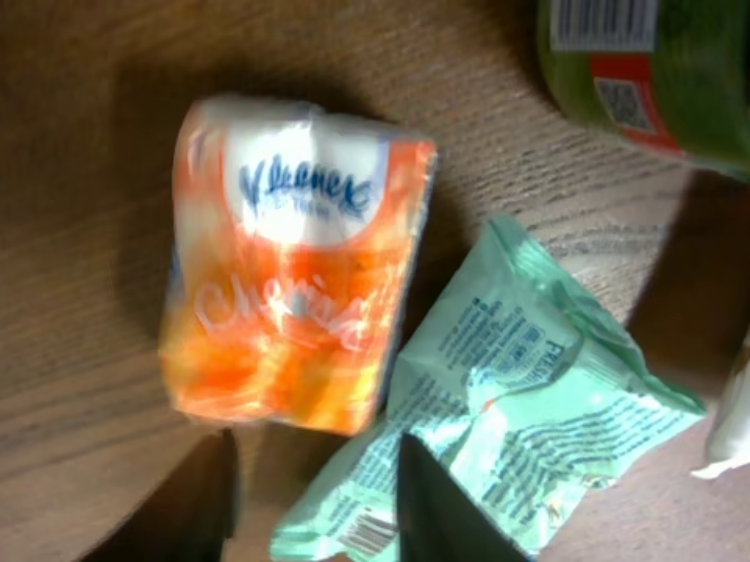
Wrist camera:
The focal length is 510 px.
Question: Where along the depth axis is the packet at (x=302, y=180), counting from the camera? In mm, please.
Answer: ~92 millimeters

Question: how long is the thing, the packet at (x=302, y=180)
In mm, please.
Answer: ~67 millimeters

Question: How wide is the packet at (x=302, y=180), for grasping purposes? In mm, please.
Answer: ~47 millimeters

